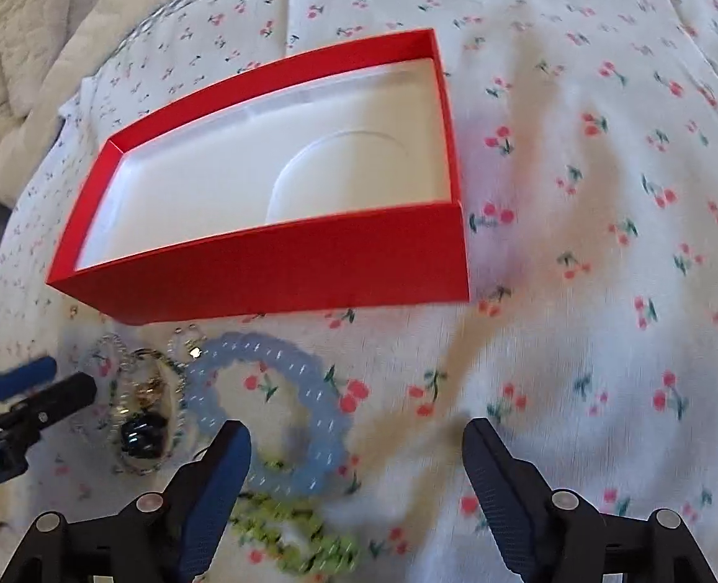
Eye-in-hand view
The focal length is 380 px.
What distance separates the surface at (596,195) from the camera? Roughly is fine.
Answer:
13 centimeters
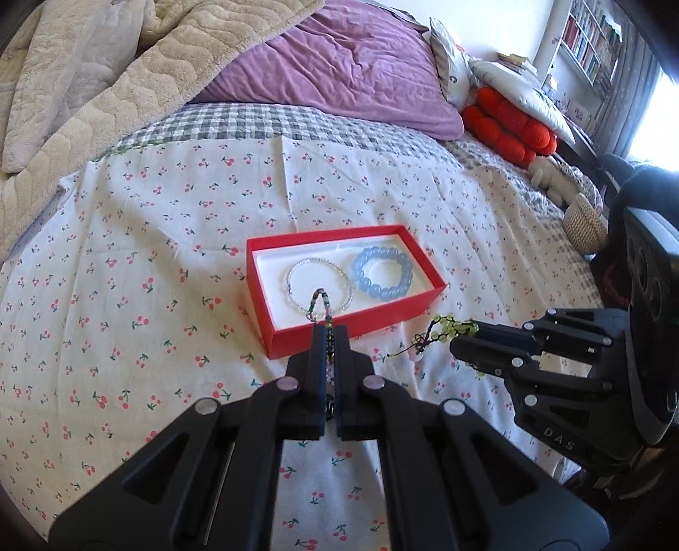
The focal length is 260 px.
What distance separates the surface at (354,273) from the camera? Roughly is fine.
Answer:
25 centimeters
